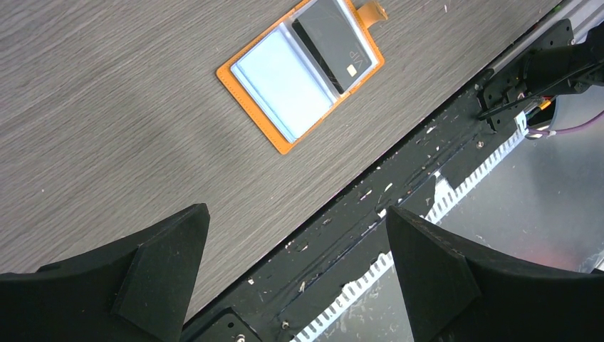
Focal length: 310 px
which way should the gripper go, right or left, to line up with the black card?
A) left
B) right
B
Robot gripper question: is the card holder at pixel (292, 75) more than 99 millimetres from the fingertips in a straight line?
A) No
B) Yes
B
